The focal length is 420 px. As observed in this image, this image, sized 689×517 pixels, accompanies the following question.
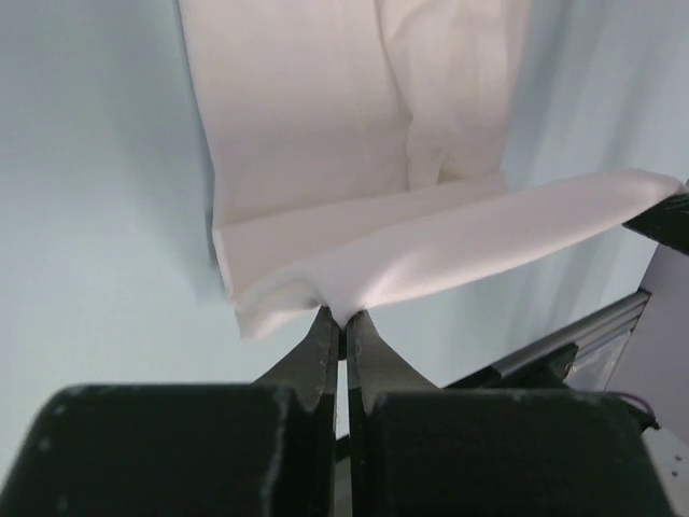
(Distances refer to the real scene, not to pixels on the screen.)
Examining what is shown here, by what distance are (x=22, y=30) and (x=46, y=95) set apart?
23 mm

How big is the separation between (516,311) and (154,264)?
1.314 ft

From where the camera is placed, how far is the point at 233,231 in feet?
0.79

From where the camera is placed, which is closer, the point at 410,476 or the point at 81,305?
the point at 410,476

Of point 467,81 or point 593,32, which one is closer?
point 467,81

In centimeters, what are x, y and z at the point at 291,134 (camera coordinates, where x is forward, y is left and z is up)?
(23.4, 3.0, 6.8)

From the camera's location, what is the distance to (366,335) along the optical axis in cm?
10.8

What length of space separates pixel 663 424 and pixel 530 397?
95.0 centimetres

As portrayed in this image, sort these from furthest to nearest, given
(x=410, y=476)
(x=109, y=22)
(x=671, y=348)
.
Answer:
(x=671, y=348) → (x=109, y=22) → (x=410, y=476)

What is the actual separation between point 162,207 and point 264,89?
3.22 inches

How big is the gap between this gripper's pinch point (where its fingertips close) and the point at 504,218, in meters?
0.09

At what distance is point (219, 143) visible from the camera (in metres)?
0.22

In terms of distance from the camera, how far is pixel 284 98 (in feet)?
0.73

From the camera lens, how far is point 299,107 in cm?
23.0

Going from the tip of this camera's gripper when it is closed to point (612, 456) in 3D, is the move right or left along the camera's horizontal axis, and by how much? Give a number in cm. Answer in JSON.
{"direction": "right", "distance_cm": 2.1}

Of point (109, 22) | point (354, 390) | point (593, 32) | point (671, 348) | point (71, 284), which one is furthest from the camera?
point (671, 348)

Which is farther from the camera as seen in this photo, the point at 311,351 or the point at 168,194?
the point at 168,194

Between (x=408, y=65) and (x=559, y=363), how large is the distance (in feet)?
1.69

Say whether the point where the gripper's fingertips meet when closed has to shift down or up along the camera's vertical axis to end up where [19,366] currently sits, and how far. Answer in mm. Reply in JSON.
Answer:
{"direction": "down", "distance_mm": 41}

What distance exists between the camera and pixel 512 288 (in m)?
0.46

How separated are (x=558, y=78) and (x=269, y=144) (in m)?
0.26

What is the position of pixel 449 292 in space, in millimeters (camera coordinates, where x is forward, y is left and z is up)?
(395, -99, -35)

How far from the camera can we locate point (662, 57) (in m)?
0.42

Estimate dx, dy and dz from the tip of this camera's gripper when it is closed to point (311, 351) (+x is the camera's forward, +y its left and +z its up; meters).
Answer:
(-0.053, 0.006, -0.005)

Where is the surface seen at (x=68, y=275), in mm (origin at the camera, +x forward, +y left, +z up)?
(211, 140, -10)

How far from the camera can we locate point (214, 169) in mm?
225

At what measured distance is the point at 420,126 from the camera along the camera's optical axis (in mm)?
277
